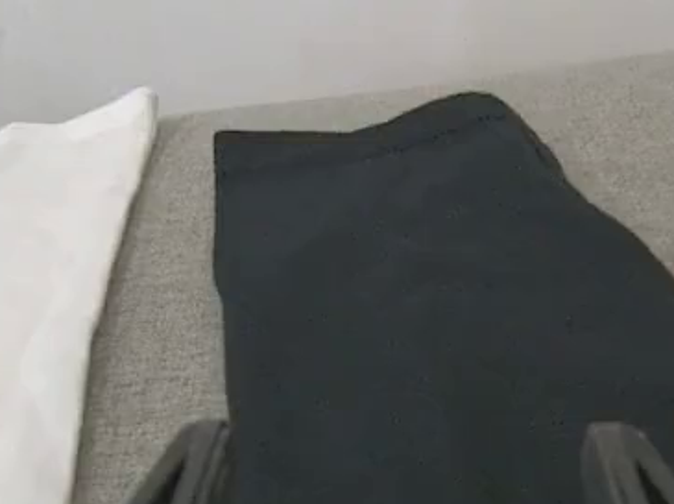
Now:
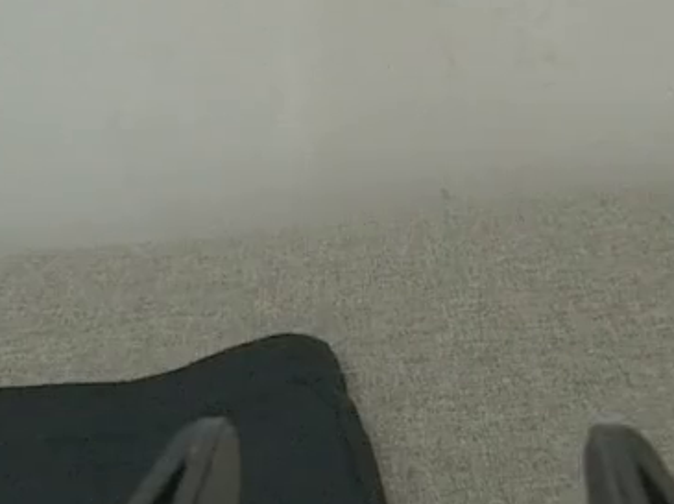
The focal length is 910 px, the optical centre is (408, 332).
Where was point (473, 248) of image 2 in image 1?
[622, 66]
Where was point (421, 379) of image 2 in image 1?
[588, 133]
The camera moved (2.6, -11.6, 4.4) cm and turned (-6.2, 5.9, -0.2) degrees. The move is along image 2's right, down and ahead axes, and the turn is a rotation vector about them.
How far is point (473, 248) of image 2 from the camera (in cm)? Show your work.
In image 1: (622, 66)
Lens distortion: small
With the camera's turn undone = (622, 66) rotated by (6.2, -5.9, 0.2) degrees = (532, -38)
Shift in y = -38 - 248 = -286 px
Pixels from centre = -38 - 332 = -370 px
Depth = (focal length * move down - pixels from centre * move ahead) / shift = (910 * (-11.6) - (-370) * 4.4) / (-286) = (-10556 - (-1628)) / (-286) = -8928 / (-286) = 31.2 cm
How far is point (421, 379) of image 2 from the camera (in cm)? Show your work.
In image 1: (588, 133)
Lens distortion: small
With the camera's turn undone = (588, 133) rotated by (6.2, -5.9, 0.2) degrees = (497, 31)
Shift in y = 31 - 379 = -348 px
Pixels from centre = 31 - 332 = -301 px
Depth = (focal length * move down - pixels from centre * move ahead) / shift = (910 * (-11.6) - (-301) * 4.4) / (-348) = (-10556 - (-1324.4)) / (-348) = -9231.6 / (-348) = 26.5 cm
